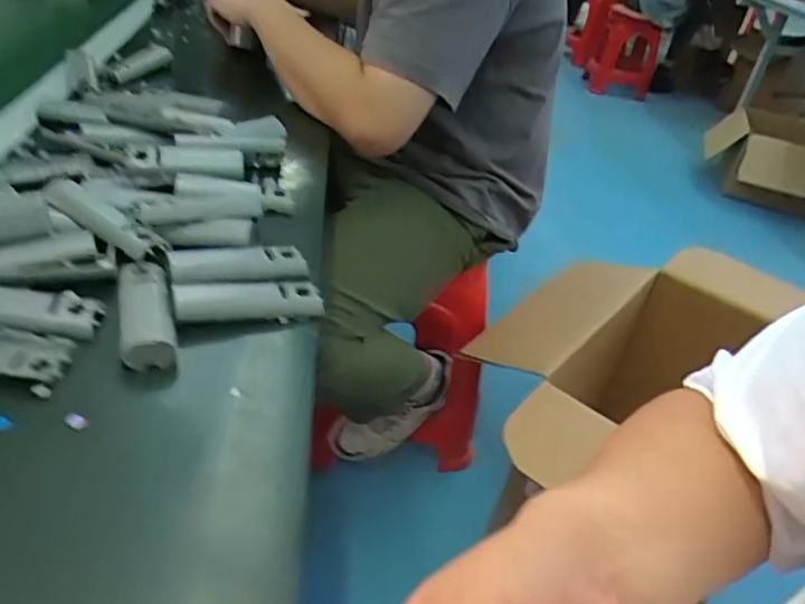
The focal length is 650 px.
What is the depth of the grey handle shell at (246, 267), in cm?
49.6
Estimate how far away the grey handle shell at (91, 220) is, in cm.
50.1
